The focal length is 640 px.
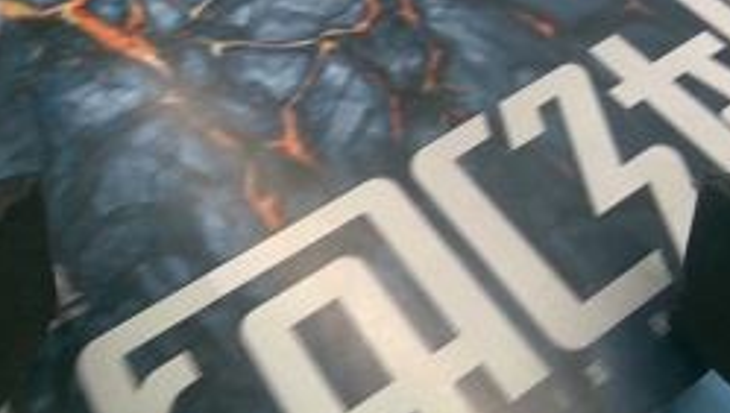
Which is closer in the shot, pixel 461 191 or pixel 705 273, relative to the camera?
pixel 705 273

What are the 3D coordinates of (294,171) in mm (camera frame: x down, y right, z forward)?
(-6, -12, 108)

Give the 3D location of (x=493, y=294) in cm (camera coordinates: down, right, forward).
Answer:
(1.3, 1.9, 10.0)

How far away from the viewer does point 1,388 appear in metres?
0.071

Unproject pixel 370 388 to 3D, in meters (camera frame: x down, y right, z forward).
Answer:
(0.024, 0.001, 0.088)

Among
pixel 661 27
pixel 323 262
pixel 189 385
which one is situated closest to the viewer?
pixel 189 385

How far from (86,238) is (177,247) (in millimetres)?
13

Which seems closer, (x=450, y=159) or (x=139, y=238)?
(x=139, y=238)

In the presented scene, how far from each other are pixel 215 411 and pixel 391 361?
26 millimetres

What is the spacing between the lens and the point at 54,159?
95 millimetres

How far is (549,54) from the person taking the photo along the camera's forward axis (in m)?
0.122

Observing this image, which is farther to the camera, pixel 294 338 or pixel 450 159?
pixel 450 159

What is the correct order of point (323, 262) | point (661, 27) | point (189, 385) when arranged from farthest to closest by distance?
1. point (661, 27)
2. point (323, 262)
3. point (189, 385)

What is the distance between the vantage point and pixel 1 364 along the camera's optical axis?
70 mm

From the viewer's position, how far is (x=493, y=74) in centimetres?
11.9

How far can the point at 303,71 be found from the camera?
0.117 meters

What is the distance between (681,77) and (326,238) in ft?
0.238

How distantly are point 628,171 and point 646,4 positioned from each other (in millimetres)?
40

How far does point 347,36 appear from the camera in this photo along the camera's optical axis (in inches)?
4.79

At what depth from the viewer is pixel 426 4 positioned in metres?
0.126

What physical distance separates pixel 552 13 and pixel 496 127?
3.1cm

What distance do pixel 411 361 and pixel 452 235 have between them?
2.2 cm

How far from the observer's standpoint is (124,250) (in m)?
0.088
